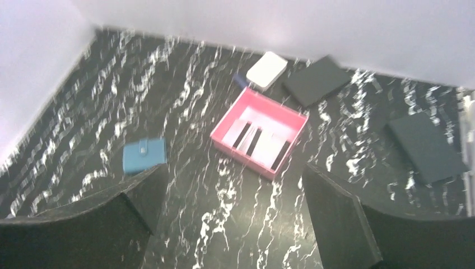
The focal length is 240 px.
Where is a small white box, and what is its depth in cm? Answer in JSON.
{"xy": [267, 69], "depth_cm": 68.0}
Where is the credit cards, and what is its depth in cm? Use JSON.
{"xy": [257, 137], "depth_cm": 60.4}
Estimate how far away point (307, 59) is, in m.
0.714
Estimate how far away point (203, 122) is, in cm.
64.9
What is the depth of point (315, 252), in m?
0.496
